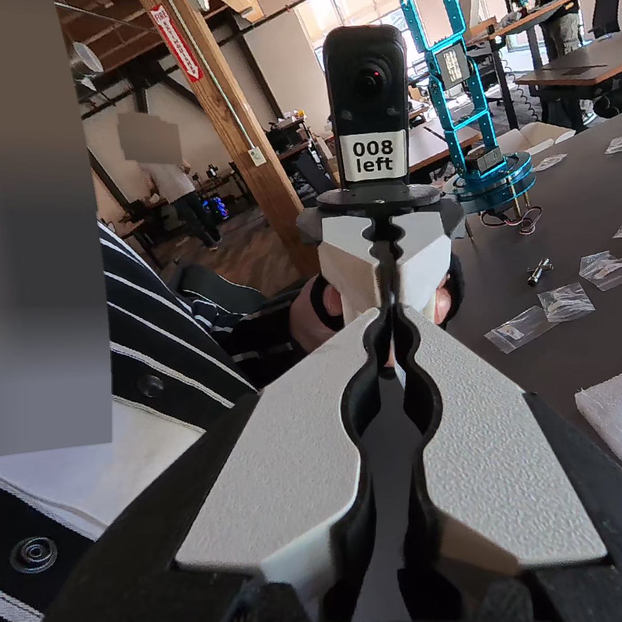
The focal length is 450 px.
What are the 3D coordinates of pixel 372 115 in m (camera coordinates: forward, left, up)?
(0.263, -0.038, 0.110)

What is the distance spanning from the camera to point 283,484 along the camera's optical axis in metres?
0.08

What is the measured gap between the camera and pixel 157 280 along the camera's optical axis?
0.40 metres

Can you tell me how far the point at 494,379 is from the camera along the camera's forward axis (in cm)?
9.3

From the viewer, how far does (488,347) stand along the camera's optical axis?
15.47 inches

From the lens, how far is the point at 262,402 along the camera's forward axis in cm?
9.6

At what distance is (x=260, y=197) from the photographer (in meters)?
3.92

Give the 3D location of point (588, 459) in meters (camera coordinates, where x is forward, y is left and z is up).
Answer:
(0.070, -0.049, -0.026)

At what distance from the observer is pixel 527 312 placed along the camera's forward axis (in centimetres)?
40.5

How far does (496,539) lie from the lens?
0.06m

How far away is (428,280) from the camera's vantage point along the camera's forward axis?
0.17 m

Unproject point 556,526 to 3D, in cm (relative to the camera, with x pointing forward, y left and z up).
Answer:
(6.0, -3.7, -3.3)
